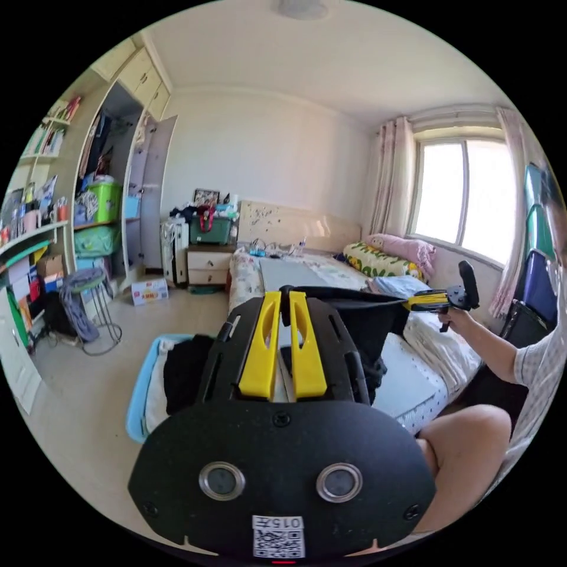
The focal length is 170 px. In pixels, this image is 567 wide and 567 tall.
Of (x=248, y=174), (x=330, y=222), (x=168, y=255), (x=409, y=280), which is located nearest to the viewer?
(x=409, y=280)

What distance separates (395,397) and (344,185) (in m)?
3.12

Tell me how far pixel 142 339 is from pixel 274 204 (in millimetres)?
2411

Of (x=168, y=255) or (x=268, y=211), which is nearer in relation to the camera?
(x=168, y=255)

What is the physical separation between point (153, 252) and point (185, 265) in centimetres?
92.8

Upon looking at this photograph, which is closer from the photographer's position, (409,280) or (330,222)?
(409,280)

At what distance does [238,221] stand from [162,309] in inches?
61.08

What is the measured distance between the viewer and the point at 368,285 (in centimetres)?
114.8

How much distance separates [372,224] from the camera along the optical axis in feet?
8.24

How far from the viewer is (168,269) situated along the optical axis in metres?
1.81

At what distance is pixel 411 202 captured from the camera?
193.9 centimetres

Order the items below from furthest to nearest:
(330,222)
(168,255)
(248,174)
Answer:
(330,222), (248,174), (168,255)

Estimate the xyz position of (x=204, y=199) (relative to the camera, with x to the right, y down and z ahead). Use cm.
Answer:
(-121.6, -132.9, 208.8)

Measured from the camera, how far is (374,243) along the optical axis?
6.723 ft

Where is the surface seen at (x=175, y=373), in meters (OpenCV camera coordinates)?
(-0.492, 0.377, 0.583)

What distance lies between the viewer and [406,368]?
0.49 m

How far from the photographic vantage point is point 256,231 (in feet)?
7.84

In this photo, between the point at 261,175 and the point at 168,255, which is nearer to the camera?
the point at 168,255

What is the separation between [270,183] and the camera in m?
2.24

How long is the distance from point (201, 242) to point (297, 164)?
1.91 m

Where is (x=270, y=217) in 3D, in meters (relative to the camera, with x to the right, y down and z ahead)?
(-0.242, -1.101, 2.391)

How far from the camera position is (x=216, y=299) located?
1.88 m

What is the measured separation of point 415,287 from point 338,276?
757 mm
